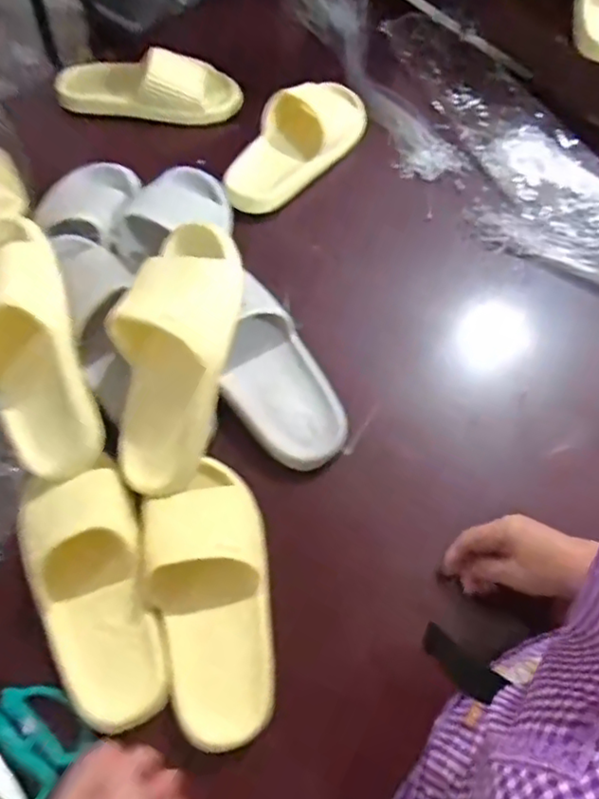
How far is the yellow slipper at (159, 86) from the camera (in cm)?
85.6
